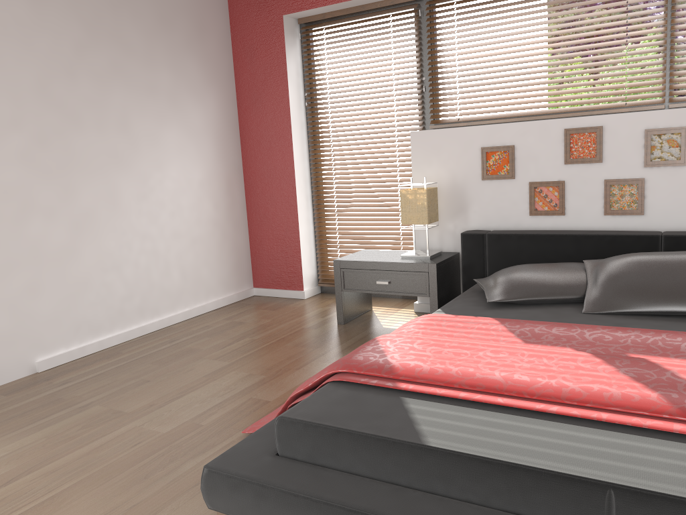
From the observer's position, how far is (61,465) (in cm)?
220

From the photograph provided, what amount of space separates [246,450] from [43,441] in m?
1.10

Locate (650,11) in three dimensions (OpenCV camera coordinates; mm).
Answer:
(1708, -1365, 3303)

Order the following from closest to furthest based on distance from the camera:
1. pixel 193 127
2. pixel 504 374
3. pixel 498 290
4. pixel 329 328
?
pixel 504 374, pixel 498 290, pixel 329 328, pixel 193 127

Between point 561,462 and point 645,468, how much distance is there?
181mm

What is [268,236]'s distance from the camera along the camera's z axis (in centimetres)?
471

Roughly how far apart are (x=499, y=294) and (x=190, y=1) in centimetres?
301

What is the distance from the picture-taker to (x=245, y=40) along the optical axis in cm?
449

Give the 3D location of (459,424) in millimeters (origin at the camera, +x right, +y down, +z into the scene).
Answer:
(322, 461, 1645)

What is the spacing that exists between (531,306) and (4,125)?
282 cm

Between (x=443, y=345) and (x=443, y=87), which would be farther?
(x=443, y=87)

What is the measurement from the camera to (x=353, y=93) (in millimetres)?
4326

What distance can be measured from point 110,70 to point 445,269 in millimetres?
2369

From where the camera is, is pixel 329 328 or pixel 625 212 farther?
pixel 329 328

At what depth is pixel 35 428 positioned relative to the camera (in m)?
2.55

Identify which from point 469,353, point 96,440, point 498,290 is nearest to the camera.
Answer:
point 469,353

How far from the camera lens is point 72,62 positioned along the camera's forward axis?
134 inches

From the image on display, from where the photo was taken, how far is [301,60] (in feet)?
14.8

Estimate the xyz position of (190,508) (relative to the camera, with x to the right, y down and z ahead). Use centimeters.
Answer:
(-48, 79, 187)

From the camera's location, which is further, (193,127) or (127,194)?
(193,127)

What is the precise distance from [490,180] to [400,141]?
2.67 feet

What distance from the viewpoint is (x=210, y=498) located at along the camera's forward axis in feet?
5.73

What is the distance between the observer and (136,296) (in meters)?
3.85
